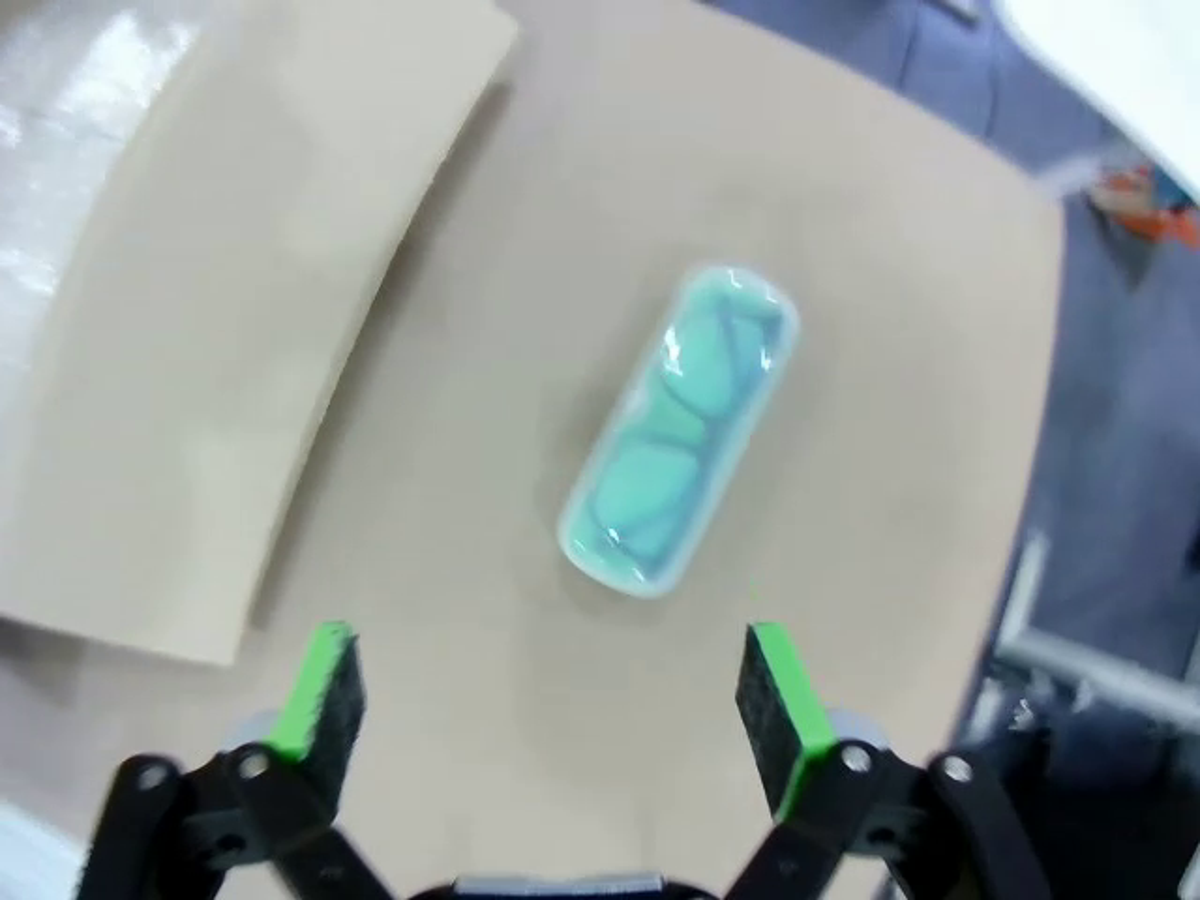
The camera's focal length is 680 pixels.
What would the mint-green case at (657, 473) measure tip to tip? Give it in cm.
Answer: 16.5 centimeters.
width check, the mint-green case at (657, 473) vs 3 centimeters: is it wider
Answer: Yes.
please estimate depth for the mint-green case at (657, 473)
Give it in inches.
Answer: 12.1 inches.
